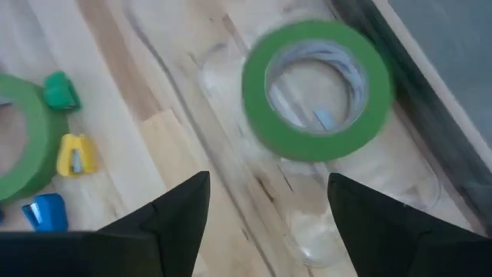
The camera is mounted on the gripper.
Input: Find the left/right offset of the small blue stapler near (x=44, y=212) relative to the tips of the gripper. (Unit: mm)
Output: left: 191
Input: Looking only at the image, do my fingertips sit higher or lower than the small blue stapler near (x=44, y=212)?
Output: higher
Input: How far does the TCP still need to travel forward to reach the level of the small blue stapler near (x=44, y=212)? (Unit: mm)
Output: 87
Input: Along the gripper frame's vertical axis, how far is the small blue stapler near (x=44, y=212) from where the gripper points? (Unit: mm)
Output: down: 82
